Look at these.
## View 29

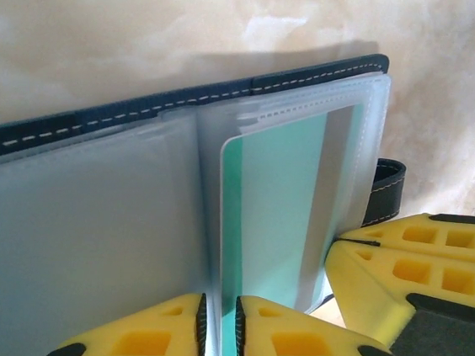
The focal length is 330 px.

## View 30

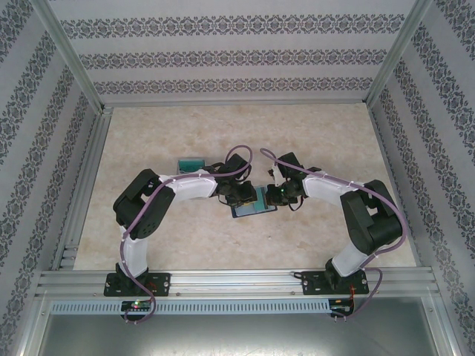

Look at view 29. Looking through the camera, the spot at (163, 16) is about 7.3 cm away.
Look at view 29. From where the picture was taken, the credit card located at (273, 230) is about 10.1 cm away.
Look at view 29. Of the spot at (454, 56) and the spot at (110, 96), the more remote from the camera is the spot at (454, 56).
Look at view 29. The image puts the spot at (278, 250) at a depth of 10.7 cm.
